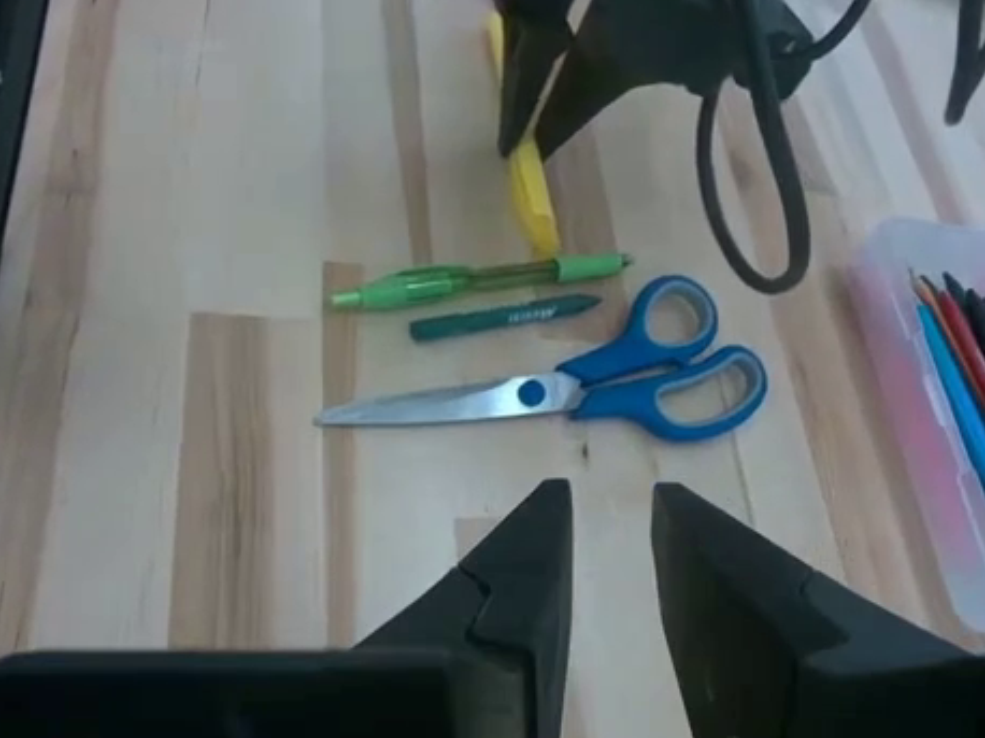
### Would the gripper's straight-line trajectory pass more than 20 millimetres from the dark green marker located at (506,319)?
yes

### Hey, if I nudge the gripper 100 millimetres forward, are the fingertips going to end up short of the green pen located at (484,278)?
yes

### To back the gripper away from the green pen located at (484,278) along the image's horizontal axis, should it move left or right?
right

